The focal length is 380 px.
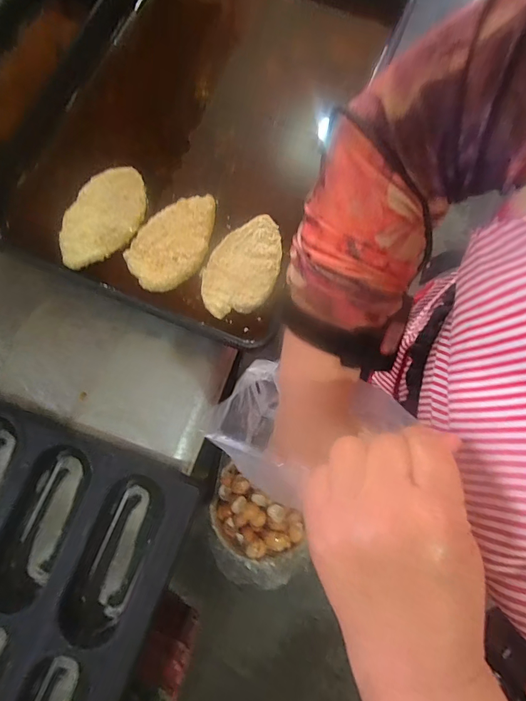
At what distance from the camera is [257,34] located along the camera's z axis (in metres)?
0.68

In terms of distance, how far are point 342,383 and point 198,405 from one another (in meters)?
0.28

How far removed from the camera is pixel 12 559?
448 mm

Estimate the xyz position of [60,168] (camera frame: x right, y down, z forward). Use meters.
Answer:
(-0.276, -0.248, 0.512)

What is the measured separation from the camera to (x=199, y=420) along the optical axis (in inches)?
19.81

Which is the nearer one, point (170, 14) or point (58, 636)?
point (58, 636)

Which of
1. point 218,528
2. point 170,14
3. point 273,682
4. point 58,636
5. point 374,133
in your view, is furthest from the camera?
point 273,682

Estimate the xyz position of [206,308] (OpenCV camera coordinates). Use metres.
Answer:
(-0.070, -0.052, 0.466)

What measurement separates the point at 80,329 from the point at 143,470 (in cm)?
21.6

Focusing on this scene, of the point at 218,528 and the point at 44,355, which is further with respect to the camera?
the point at 218,528

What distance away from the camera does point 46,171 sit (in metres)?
0.51

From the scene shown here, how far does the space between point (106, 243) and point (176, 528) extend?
0.36 m

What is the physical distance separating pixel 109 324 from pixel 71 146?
0.25 meters

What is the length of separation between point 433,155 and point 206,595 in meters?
1.30

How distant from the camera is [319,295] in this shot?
25.8 centimetres

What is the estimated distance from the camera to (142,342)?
20.40 inches

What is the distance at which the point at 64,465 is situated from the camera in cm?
47.9

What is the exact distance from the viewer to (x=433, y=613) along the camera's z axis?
15.5cm

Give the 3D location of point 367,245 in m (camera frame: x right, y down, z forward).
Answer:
(0.066, -0.066, 0.237)

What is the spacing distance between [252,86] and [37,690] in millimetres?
999

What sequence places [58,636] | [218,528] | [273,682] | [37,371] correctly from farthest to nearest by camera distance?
[273,682] → [218,528] → [37,371] → [58,636]

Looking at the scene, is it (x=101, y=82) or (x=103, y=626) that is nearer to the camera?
(x=103, y=626)

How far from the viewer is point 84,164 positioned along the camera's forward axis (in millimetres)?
523
